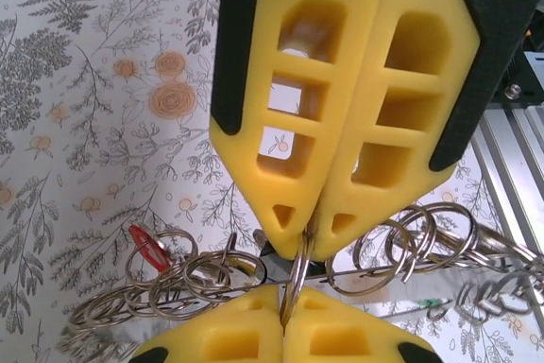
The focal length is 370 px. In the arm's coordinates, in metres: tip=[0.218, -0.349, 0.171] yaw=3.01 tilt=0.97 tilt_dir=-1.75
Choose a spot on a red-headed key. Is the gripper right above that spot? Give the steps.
Red-headed key: pixel (144, 244)
Going straight down, the gripper lands at: (282, 304)
Error right in the image ~ -0.082 m
Error up in the image ~ 0.063 m
Image right, in the arm's axes = (cos(yaw), sin(yaw)) = (cos(3.01), sin(3.01)) = (-0.991, 0.131)
Image up, in the arm's axes = (-sin(yaw), cos(yaw)) = (-0.131, -0.991)
Move = error right * image right + error up * image up = -0.082 * (-0.991, 0.131) + 0.063 * (-0.131, -0.991) = (0.073, -0.073) m
Target = tip + move = (0.218, -0.349) + (0.073, -0.073) = (0.291, -0.422) m
Length of the move = sqrt(0.073**2 + (-0.073)**2) = 0.103 m
Lined up (within 0.02 m)? 0.103 >= 0.02, so no
